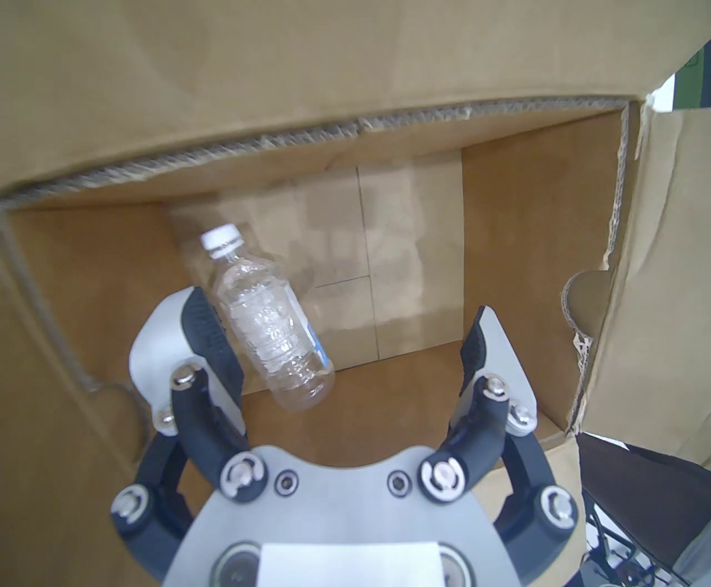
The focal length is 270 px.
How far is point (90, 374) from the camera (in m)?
0.118
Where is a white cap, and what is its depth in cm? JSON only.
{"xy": [223, 239], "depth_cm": 21.1}
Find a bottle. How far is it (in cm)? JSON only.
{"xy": [265, 314], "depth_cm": 22.7}
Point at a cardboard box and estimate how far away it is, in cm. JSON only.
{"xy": [374, 207], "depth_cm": 26.8}
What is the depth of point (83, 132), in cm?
7.5
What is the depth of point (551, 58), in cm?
8.7
